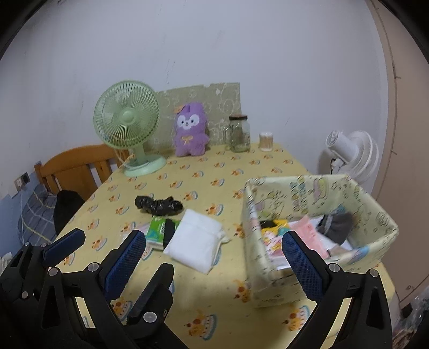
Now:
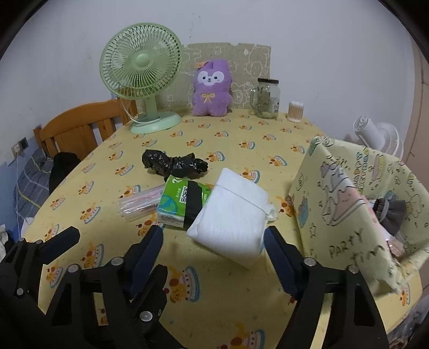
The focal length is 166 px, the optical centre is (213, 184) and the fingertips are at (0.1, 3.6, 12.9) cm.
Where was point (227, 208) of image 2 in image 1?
[188, 235]
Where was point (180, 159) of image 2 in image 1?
[162, 202]
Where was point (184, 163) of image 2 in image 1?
[165, 205]
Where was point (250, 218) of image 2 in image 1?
[204, 241]
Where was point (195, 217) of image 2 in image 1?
[168, 242]
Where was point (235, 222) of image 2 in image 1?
[193, 245]
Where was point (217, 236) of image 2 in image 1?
[182, 254]
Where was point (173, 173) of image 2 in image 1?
[157, 212]
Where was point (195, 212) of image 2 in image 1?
[169, 239]
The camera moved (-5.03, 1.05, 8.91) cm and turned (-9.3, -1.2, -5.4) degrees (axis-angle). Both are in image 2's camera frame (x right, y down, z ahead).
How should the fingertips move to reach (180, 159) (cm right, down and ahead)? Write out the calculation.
In image 1: (162, 202)
Lens distortion: too large to triangulate
Depth by eye ≈ 24.9 cm
Right of the camera = (x − centre x) × depth ÷ focal length = (180 − 213) × 24.9 ÷ 166 = -4.9 cm
Down from the camera = (y − centre y) × depth ÷ focal length = (159 − 184) × 24.9 ÷ 166 = -3.8 cm
From the fingertips = (right, down, depth) − fingertips = (-4.9, -3.8, 24.9) − (0.1, 3.6, 12.9) = (-5.0, -7.4, 12.0) cm
Between the fingers? no
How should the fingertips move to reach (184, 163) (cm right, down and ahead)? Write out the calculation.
In image 1: (165, 205)
Lens distortion: too large to triangulate
Depth by eye ≈ 24.4 cm
Right of the camera = (x − centre x) × depth ÷ focal length = (184 − 213) × 24.4 ÷ 166 = -4.3 cm
Down from the camera = (y − centre y) × depth ÷ focal length = (163 − 184) × 24.4 ÷ 166 = -3.1 cm
From the fingertips = (right, down, depth) − fingertips = (-4.3, -3.1, 24.4) − (0.1, 3.6, 12.9) = (-4.4, -6.7, 11.5) cm
Between the fingers? no
